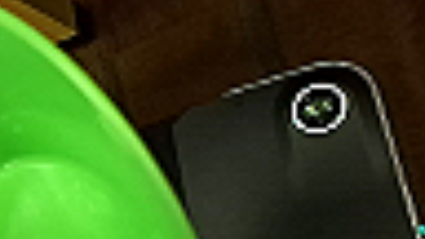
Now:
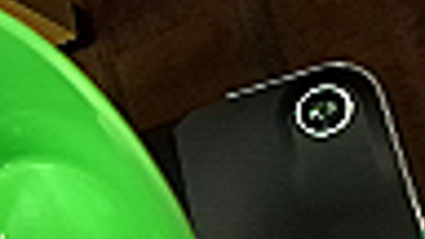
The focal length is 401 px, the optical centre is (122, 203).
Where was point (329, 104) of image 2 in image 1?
[325, 100]
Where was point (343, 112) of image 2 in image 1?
[338, 109]
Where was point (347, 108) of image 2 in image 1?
[343, 105]
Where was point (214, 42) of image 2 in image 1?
[213, 39]
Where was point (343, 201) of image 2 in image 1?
[337, 198]
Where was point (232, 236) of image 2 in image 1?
[228, 232]
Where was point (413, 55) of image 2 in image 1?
[411, 53]
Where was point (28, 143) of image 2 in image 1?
[27, 141]
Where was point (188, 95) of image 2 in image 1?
[187, 92]
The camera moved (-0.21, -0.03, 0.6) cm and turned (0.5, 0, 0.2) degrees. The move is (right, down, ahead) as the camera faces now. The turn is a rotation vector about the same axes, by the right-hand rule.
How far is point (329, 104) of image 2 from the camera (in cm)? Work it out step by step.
In image 1: (325, 100)
Lens distortion: small
With the camera's turn undone = (325, 100) rotated by (-0.5, 0, -0.2) degrees = (324, 103)
Parallax in x = 324 - 329 = -5 px, too small to triangulate
Estimated depth ≈ 41.9 cm
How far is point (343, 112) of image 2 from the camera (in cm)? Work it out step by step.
In image 1: (338, 109)
Lens distortion: small
With the camera's turn undone = (338, 109) rotated by (-0.5, 0, -0.2) degrees = (337, 112)
Parallax in x = 337 - 343 = -6 px, too small to triangulate
Estimated depth ≈ 41.4 cm
